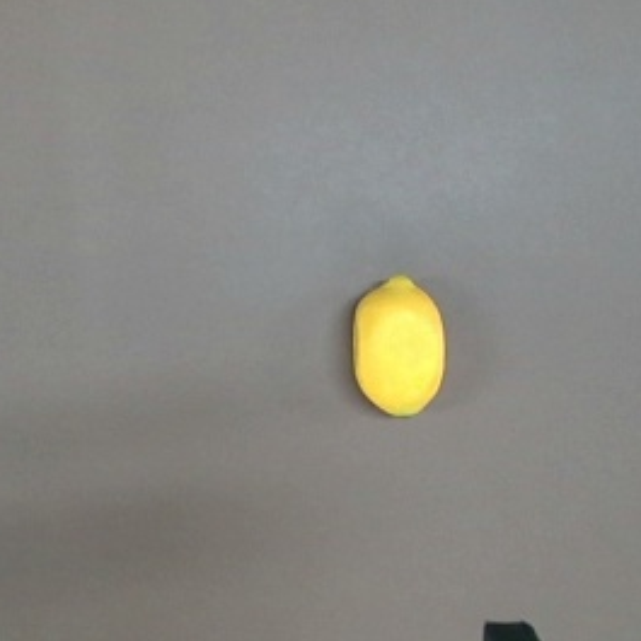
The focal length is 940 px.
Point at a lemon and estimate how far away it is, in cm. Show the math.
Pixel: (402, 347)
Endpoints: (399, 274), (399, 417)
Apparent size = 417 − 274 = 143 px
Physical size ≈ 9.3 cm
Distance from the camera = focal length × physical size / apparent size = 940 × 9.3 / 143 = 61.1 cm
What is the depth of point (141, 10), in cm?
63.4
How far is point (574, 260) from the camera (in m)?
0.640
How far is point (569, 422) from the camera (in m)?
0.646
